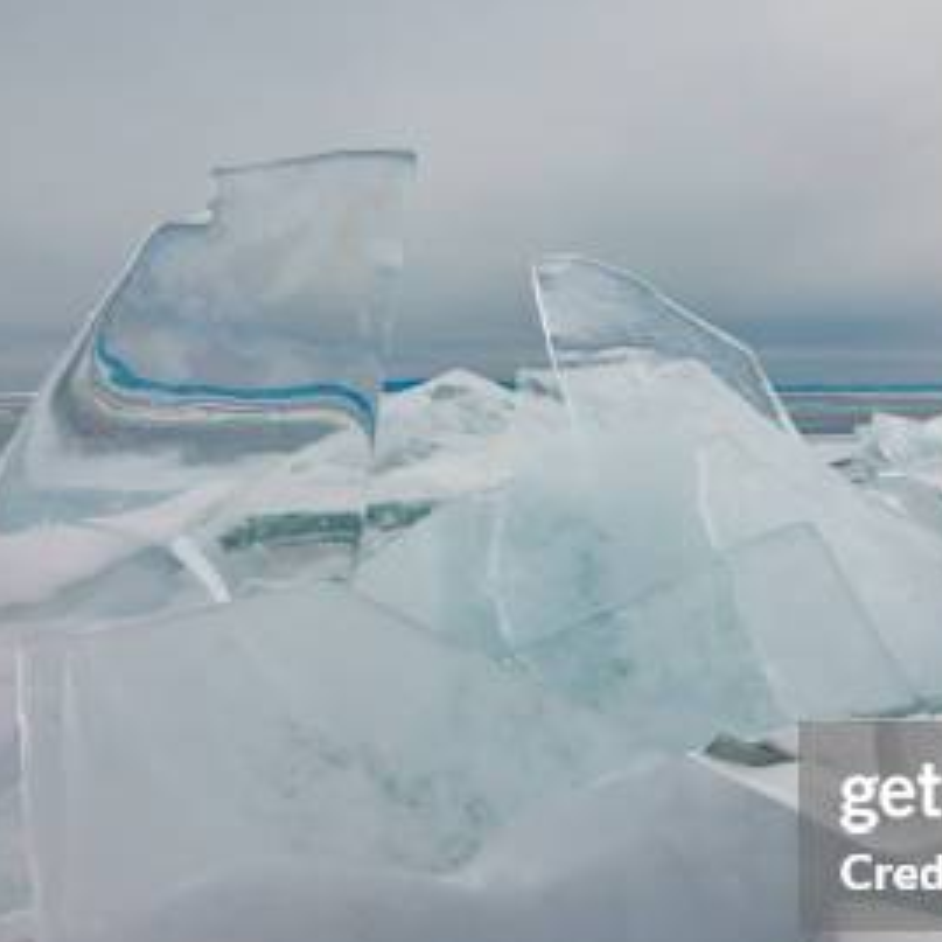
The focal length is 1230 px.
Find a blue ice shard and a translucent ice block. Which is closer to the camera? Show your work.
Blue ice shard: at (190, 418), depth ≈ 176.8 cm
Translucent ice block: at (358, 891), depth ≈ 113.6 cm
Comparison: 113.6 < 176.8
Answer: translucent ice block
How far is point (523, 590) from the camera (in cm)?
179.7
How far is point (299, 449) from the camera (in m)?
1.774
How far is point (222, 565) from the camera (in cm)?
170.8
